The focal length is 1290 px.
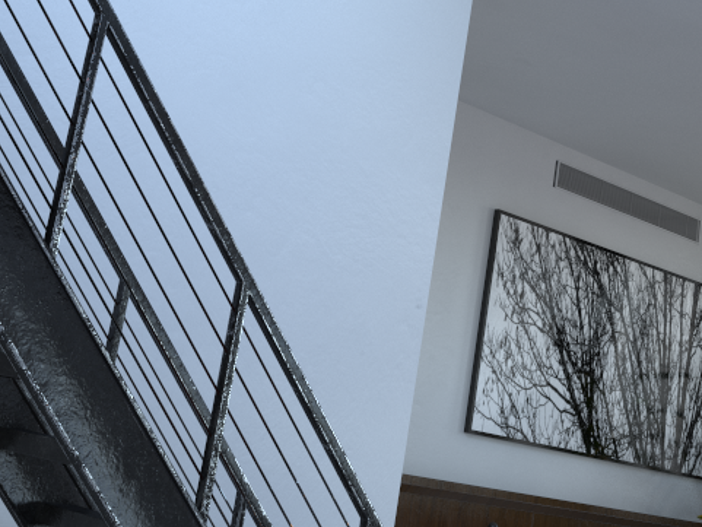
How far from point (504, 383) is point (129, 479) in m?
4.66

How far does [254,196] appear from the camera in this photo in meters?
4.37

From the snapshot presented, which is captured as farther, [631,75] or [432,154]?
[631,75]

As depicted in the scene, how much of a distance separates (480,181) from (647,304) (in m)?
1.68

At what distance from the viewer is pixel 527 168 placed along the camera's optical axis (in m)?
7.73

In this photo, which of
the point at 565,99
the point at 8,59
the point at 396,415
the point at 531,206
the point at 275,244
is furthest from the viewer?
the point at 531,206

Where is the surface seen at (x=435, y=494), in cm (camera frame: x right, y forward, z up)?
(46, 713, -123)

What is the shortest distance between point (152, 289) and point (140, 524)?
1147 mm

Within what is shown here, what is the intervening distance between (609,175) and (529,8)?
9.03 ft

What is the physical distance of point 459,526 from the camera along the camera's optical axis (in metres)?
7.28

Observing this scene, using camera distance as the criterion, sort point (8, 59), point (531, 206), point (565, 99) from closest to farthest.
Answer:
point (8, 59) → point (565, 99) → point (531, 206)

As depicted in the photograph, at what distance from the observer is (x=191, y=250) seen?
13.8 ft

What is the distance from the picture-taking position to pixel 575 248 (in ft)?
26.1

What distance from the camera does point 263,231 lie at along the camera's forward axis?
4399 mm

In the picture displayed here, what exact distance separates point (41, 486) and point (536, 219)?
473cm

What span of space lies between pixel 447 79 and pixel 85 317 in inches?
93.9

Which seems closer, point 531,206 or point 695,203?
point 531,206

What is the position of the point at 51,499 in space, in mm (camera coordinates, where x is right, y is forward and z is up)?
(-806, 3573, -632)

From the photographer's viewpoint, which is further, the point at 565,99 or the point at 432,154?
the point at 565,99

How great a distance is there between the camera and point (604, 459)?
8119 mm

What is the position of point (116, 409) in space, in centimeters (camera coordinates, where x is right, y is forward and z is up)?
(-54, 305, -33)

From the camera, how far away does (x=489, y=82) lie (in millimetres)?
6904

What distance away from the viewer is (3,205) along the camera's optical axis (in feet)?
9.37
